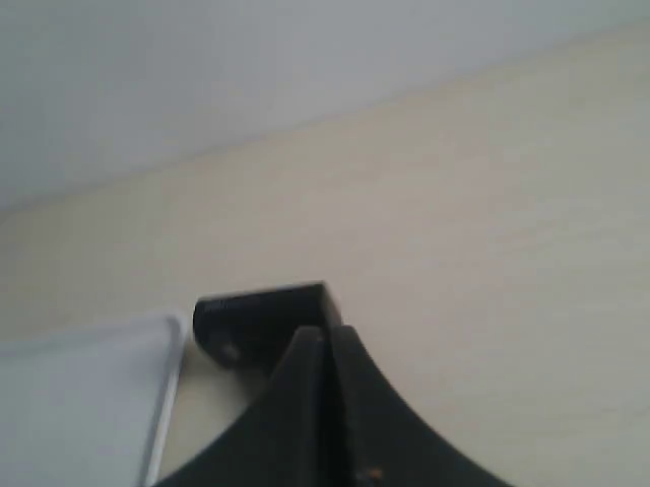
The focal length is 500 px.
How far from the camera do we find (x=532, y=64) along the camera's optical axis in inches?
20.81

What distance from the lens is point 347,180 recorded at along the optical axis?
49.0 centimetres

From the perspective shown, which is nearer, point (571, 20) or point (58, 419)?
point (58, 419)

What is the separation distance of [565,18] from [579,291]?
1.087ft

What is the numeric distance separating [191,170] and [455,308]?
0.36 meters

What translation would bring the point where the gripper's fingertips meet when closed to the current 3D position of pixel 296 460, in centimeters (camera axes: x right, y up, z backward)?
(-0.5, 0.3, 5.4)

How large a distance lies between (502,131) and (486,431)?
0.28 metres

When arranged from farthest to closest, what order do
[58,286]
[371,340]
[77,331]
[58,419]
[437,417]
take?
[58,286] → [77,331] → [58,419] → [371,340] → [437,417]

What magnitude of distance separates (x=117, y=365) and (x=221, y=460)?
389 millimetres

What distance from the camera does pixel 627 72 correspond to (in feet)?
1.55

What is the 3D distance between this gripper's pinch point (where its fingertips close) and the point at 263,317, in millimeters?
213

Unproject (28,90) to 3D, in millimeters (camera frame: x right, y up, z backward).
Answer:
(-320, 143, -548)

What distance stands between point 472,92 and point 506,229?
200 millimetres

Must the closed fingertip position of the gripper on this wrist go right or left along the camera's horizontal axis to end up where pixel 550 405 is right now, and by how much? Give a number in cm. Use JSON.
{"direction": "right", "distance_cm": 12.8}

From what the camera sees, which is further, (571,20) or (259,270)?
(571,20)

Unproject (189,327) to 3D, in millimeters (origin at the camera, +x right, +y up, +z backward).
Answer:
(-111, -87, -416)

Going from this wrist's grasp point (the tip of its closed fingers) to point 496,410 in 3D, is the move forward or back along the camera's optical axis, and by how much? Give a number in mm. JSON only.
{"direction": "forward", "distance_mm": 176}

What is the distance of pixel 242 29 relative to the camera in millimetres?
511

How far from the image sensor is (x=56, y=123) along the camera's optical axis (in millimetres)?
581

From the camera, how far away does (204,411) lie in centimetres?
35.7

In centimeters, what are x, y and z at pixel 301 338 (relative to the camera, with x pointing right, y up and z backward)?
(-0.5, -2.5, -10.8)

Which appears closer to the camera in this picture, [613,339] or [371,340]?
[613,339]

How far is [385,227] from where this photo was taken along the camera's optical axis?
42.8 centimetres

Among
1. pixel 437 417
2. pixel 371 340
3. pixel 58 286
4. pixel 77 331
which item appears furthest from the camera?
pixel 58 286

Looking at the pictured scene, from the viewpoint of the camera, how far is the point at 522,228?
38.2 cm

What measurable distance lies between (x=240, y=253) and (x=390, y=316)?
0.543 ft

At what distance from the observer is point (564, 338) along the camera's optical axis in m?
0.31
